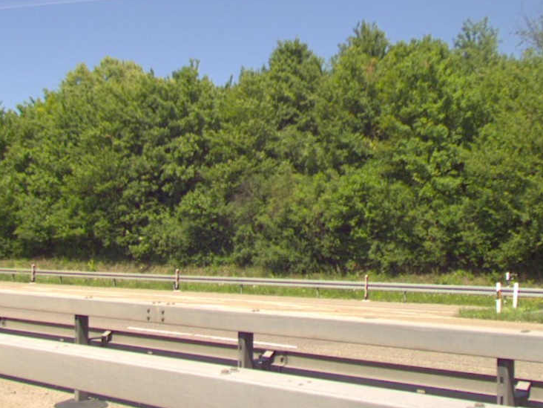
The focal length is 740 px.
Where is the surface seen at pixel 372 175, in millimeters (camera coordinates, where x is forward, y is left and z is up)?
(38013, -5090, 1359)

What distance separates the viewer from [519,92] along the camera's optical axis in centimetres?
3482

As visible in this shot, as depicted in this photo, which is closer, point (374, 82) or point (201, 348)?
point (201, 348)

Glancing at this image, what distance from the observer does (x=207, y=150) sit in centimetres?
4322

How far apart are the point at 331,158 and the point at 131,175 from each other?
41.5ft

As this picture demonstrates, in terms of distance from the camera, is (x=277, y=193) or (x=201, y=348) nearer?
(x=201, y=348)

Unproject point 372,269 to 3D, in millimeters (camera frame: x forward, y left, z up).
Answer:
(36949, -4969, -3162)

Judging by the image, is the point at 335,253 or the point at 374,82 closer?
the point at 335,253

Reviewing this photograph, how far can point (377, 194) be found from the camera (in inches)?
1435

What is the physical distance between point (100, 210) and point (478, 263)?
77.5ft

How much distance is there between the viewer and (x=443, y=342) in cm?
1435

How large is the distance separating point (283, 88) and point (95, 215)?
44.8 ft

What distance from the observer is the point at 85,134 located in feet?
151

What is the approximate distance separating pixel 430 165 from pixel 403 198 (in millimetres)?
3354

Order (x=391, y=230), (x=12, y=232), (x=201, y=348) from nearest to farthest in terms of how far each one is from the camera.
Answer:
1. (x=201, y=348)
2. (x=391, y=230)
3. (x=12, y=232)

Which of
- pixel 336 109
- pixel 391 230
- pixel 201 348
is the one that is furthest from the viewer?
pixel 336 109

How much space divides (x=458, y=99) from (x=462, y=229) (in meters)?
6.43

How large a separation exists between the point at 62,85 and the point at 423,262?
42179 mm

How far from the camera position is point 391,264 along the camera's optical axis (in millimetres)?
36368

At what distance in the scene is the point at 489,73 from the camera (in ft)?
123

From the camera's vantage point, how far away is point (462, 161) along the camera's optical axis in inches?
1346

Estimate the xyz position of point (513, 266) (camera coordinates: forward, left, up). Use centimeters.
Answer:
(3377, -1076, -272)

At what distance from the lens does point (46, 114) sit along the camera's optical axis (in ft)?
183
